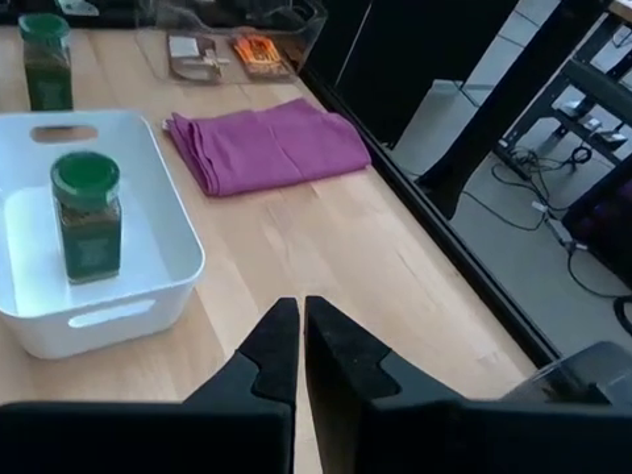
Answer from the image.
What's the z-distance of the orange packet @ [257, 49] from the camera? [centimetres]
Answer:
58.2 centimetres
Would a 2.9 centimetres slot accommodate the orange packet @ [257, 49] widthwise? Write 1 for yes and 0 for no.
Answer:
0
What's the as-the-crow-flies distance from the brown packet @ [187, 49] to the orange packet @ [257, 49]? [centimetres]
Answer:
9.5 centimetres
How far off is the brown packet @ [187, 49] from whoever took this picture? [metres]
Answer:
0.562 metres
